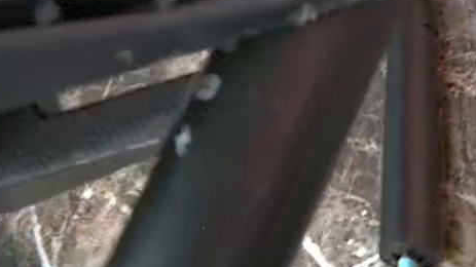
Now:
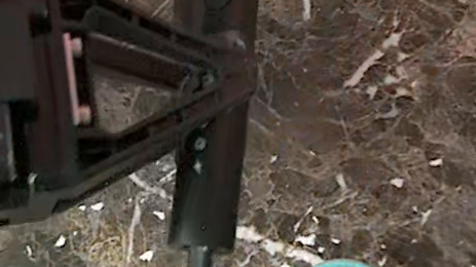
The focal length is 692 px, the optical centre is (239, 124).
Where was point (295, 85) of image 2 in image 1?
out of view
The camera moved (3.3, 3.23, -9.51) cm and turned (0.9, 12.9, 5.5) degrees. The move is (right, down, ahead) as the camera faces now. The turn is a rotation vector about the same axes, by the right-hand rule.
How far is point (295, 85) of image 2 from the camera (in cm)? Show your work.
Same point in image 1: out of view, so can't triangulate
Depth by eye: about 38.7 cm
